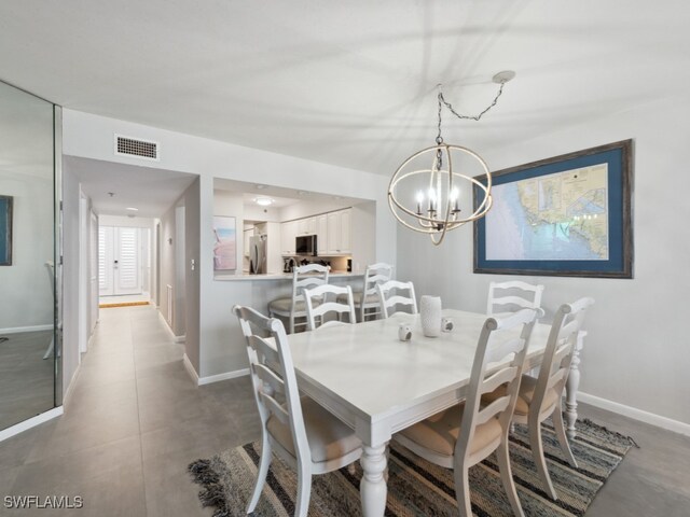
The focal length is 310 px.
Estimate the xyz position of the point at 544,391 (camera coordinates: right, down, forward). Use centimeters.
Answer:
(100, 66, 153)

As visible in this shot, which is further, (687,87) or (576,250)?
(576,250)

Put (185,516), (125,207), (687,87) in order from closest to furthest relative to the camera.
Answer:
(185,516) → (687,87) → (125,207)

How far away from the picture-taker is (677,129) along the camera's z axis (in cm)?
220

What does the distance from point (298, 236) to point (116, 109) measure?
14.3 feet

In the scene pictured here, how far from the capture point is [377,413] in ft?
3.34

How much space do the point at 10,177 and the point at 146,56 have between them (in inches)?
55.7

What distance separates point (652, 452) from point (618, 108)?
2.44 meters

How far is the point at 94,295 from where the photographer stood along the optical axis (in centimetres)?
497

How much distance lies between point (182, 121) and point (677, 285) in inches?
158

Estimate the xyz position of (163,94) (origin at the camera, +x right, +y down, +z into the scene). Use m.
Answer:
(-1.29, -1.16, 2.18)

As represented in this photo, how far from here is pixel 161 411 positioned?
246 centimetres

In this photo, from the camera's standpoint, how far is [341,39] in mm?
1628

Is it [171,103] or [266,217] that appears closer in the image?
[171,103]

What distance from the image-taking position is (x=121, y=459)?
6.14ft

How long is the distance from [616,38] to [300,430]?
2452mm

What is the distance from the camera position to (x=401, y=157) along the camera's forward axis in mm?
3598

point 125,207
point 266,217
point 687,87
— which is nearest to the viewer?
point 687,87

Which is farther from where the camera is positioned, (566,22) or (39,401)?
(39,401)

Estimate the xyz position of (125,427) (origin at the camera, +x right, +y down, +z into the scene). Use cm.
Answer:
(-160, 123, 224)

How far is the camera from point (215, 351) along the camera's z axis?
10.1 ft

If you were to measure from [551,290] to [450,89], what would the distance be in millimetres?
2018

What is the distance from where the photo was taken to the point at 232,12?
1.45 m
